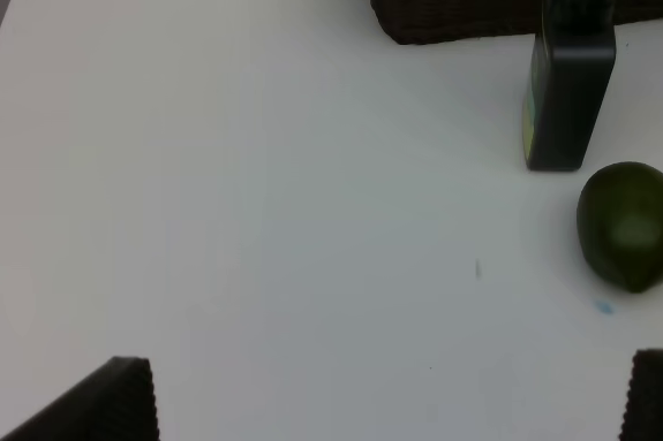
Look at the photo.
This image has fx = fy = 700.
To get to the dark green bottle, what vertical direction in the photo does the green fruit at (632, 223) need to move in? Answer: up
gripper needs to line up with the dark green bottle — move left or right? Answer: right
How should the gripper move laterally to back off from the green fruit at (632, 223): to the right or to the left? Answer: left
